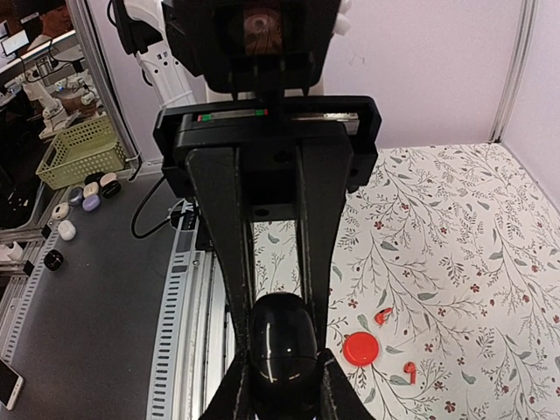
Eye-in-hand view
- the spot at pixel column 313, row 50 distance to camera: 7.0 cm
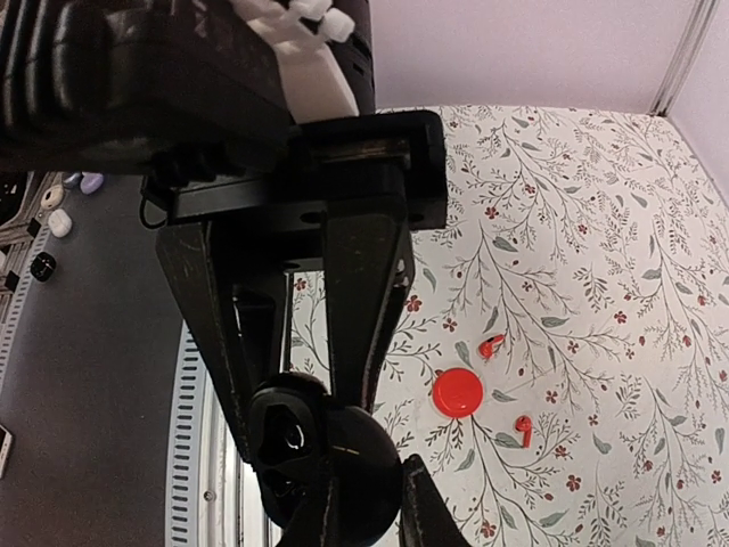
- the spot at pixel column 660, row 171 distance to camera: 50.2 cm
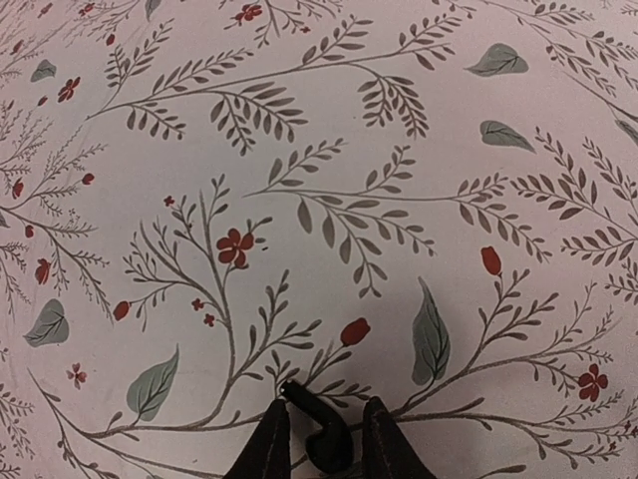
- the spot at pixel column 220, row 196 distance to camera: 11.5 cm
